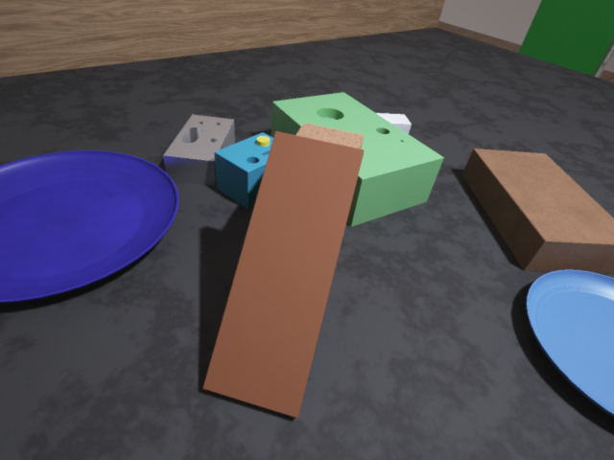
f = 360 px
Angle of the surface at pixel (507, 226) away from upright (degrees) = 0 deg
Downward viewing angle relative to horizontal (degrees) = 41 deg
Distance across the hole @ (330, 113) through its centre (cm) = 3.8 centimetres
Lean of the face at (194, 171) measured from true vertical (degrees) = 0 deg
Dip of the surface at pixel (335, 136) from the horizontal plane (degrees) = 0 deg
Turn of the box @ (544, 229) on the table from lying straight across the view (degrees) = 88 deg
